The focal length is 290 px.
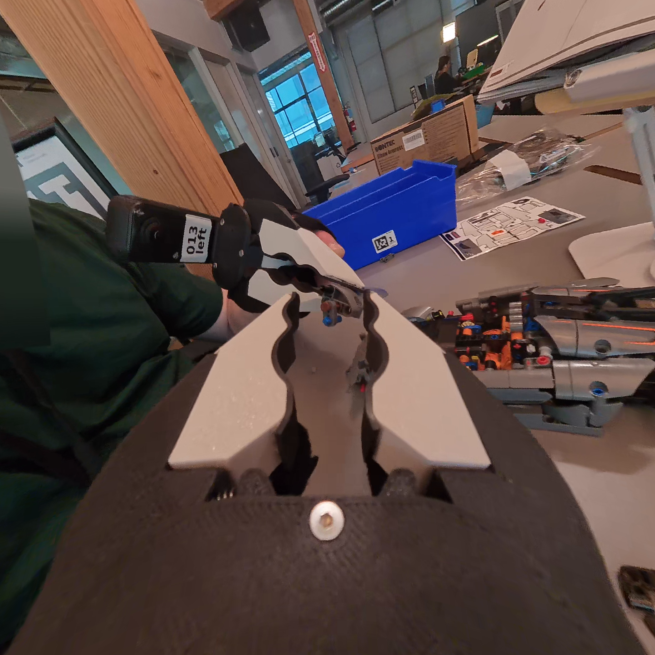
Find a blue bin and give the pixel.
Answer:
[388,209]

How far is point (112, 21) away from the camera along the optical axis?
53.2 cm

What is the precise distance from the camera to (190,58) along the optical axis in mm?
3501

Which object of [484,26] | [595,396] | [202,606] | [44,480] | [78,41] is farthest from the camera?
[484,26]

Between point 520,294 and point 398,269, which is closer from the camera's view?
point 520,294

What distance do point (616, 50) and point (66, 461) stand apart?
1.744 ft

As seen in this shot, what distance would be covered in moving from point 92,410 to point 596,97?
20.00 inches

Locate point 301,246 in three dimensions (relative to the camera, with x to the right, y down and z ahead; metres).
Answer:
(-0.018, -0.058, 0.202)

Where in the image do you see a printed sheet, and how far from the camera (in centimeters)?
(511, 226), 44.1 centimeters

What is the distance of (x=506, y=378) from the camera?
0.642ft

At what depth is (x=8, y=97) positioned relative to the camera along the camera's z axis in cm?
244.9

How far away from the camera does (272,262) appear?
0.834 feet

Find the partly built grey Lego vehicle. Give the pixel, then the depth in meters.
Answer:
(566, 346), 0.183 meters

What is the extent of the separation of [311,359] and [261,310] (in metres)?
0.16

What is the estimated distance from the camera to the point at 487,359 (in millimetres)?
230

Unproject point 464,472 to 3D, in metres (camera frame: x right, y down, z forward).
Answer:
(0.029, 0.031, 0.062)

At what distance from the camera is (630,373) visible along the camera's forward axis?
16.3 centimetres

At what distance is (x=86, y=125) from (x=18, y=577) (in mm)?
783

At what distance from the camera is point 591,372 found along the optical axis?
0.568 feet

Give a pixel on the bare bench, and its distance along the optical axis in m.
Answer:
(600, 499), 0.165 m

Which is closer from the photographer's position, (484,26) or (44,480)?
(44,480)
